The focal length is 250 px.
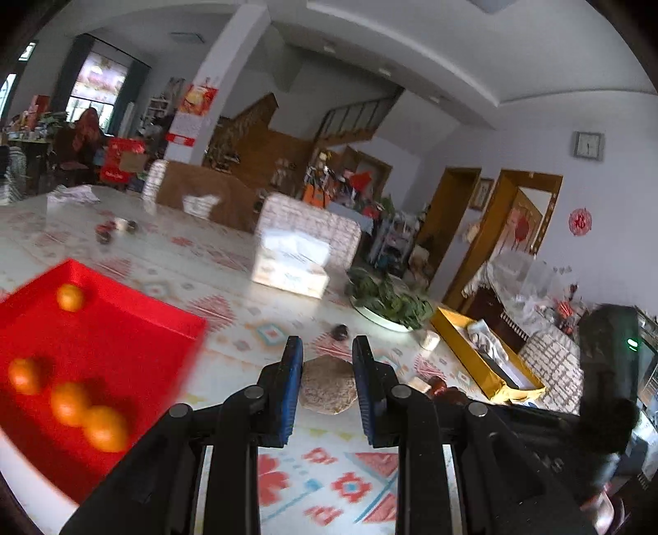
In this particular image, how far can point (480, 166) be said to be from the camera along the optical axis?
2688 mm

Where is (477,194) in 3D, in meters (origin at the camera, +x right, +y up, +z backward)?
(1.894, 1.046, -2.686)

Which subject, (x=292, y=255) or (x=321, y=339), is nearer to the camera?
(x=321, y=339)

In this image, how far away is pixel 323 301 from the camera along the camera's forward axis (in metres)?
0.488

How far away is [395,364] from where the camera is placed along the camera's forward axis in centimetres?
37.5

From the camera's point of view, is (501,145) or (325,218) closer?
(325,218)

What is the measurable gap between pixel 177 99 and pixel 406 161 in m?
5.136

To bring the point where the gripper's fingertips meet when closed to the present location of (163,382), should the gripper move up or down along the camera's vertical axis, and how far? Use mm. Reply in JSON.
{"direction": "down", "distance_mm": 61}

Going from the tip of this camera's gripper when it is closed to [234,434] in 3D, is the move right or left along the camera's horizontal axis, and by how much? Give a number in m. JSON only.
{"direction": "left", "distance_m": 0.025}

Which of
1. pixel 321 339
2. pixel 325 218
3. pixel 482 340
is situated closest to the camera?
pixel 321 339

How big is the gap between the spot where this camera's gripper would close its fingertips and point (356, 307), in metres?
0.373

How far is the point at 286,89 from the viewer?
148.04 inches

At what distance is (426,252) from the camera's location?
3638 mm

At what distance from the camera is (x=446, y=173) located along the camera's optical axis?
137.72 inches

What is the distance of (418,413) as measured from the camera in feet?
0.206

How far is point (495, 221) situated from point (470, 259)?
575mm

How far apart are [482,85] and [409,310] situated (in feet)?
10.175

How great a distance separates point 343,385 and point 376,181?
484.3 cm

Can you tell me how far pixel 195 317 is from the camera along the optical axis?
0.238 meters

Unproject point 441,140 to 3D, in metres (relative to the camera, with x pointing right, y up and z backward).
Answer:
(2.037, 2.469, -3.743)

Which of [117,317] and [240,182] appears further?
[240,182]

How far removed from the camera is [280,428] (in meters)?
0.064

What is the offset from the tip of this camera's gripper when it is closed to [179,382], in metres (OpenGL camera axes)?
(-0.138, -0.063, -0.061)

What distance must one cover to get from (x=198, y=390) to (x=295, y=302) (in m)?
0.259

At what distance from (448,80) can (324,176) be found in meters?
2.018

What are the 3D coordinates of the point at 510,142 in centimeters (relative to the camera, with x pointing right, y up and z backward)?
(224.1, 165.4, -215.7)

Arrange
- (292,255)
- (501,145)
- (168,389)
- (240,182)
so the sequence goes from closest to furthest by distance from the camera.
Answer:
(168,389), (292,255), (240,182), (501,145)
